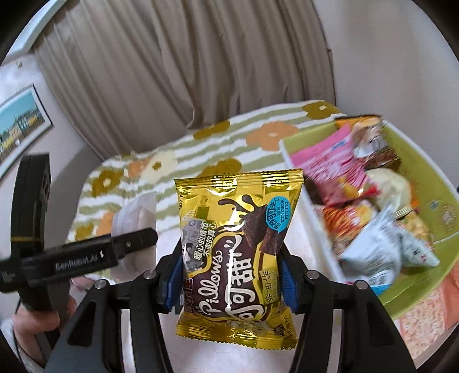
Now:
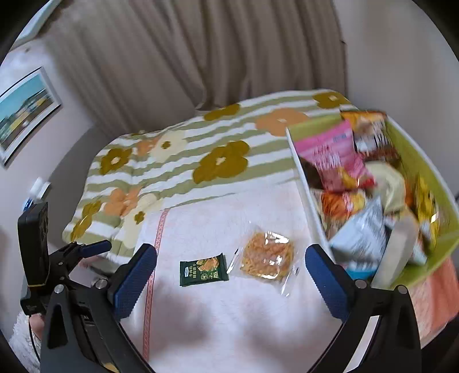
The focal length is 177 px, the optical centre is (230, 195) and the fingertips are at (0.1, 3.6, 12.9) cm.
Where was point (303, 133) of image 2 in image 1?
[298, 144]
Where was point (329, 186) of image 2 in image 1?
[330, 199]
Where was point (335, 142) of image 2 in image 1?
[333, 150]
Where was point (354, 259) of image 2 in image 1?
[368, 273]
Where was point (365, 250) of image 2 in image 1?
[382, 260]
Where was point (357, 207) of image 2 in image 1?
[363, 219]
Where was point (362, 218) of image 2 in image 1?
[376, 227]
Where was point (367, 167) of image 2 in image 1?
[369, 174]
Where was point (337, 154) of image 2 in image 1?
[336, 163]
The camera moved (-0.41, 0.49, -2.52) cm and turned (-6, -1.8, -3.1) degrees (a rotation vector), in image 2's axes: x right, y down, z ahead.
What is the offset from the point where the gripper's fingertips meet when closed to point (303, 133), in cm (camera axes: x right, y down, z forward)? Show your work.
Match in image 1: (298, 144)
Lens distortion: too large to triangulate
Estimated depth: about 29.9 cm
Right of the camera: about 13.8 cm
Down from the camera: about -11.7 cm
From the fingertips = (right, down, depth) - fingertips = (13.8, -11.7, 29.9) - (0.1, 3.6, 12.9) = (13.7, -15.3, 17.0) cm
Between the fingers? no
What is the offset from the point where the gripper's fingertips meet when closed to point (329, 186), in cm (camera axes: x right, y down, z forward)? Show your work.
Match in image 1: (330, 199)
Lens distortion: too large to triangulate
Estimated depth: about 25.5 cm
Right of the camera: about 16.3 cm
Down from the camera: about -1.6 cm
From the fingertips = (right, down, depth) - fingertips = (16.3, -1.6, 25.5) - (0.1, 3.6, 12.9) = (16.2, -5.2, 12.6) cm
Between the fingers? no
